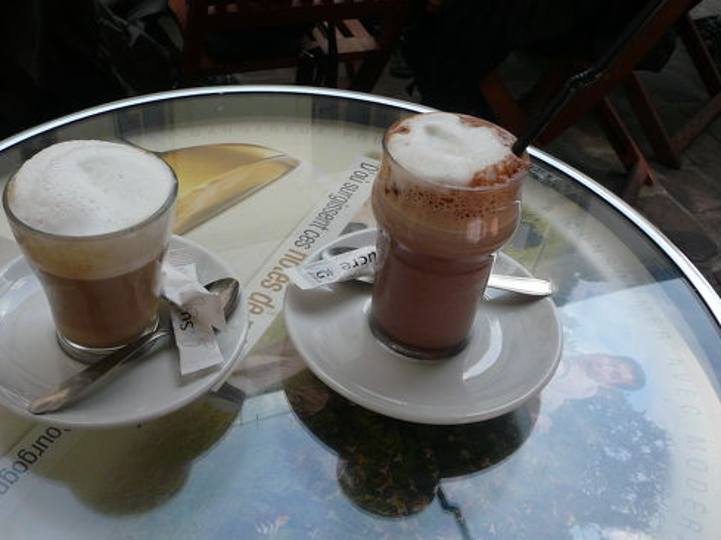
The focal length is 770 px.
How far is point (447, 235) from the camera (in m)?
0.372
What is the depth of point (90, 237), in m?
0.364
